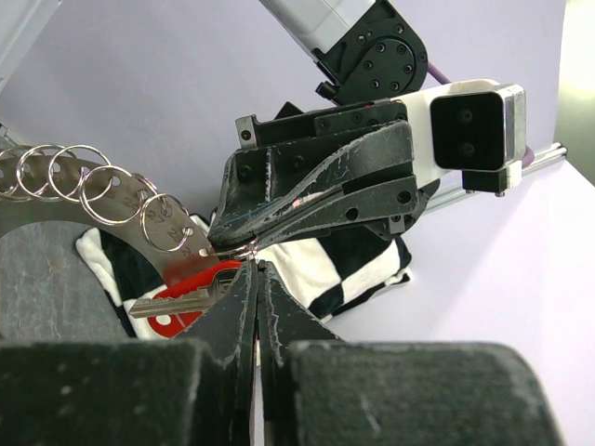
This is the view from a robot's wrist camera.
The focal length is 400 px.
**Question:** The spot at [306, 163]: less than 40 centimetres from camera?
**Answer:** Yes

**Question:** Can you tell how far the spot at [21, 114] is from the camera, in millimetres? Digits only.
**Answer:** 639

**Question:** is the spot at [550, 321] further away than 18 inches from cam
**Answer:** Yes

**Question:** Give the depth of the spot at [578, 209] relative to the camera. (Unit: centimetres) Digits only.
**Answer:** 89.6

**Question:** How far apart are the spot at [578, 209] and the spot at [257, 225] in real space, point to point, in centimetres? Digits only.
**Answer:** 94.4

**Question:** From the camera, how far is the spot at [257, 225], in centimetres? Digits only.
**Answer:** 17.4

